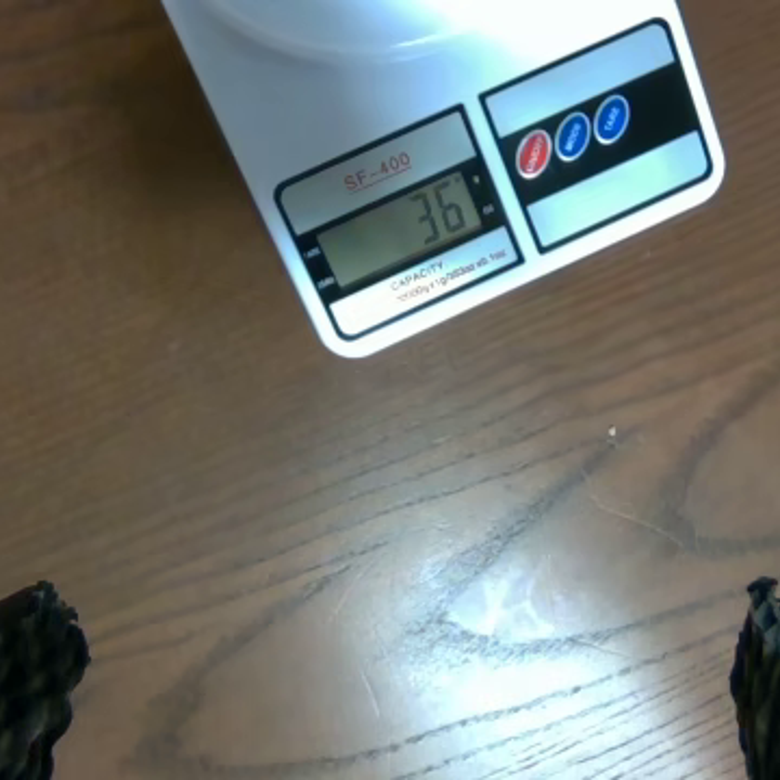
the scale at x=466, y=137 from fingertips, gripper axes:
Right: 17mm, up: 46mm and forward: 169mm
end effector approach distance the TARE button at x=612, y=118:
178mm
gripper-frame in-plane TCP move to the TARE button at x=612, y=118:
Right: 66mm and up: 51mm
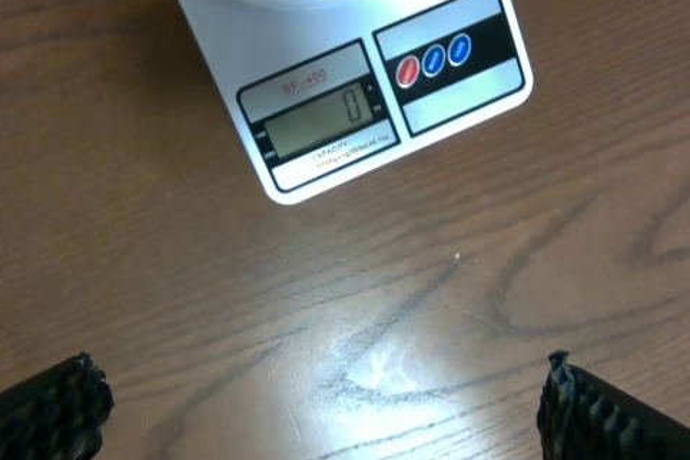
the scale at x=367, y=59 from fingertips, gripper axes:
Right: 20mm, up: 45mm and forward: 171mm
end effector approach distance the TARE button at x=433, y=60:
175mm
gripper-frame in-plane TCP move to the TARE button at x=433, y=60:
Right: 53mm and up: 44mm
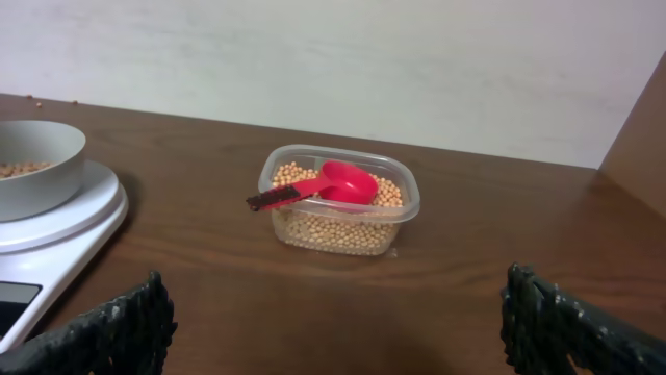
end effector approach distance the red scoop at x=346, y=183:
252mm
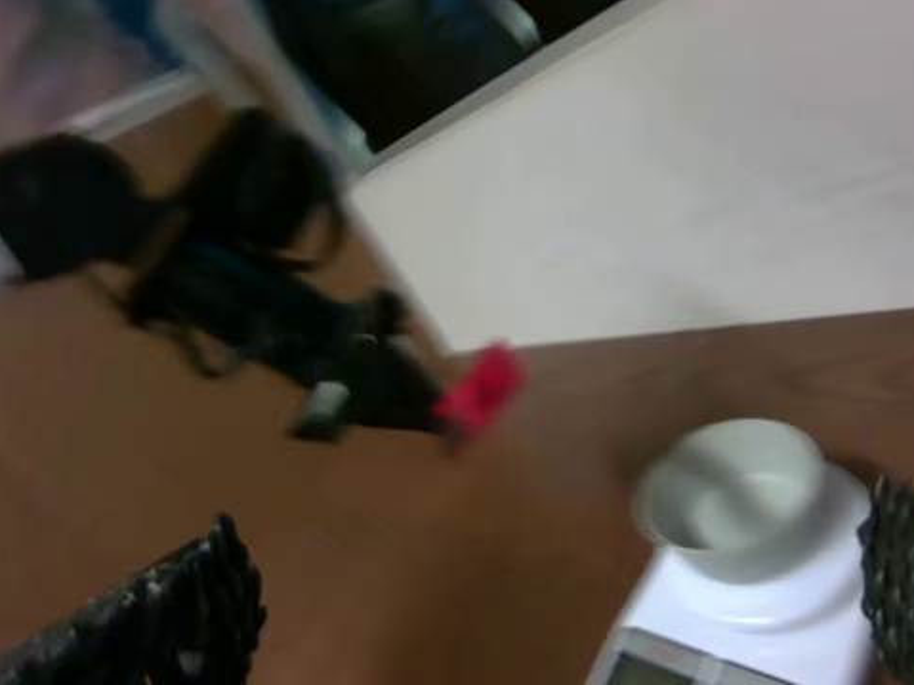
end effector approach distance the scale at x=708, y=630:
209mm
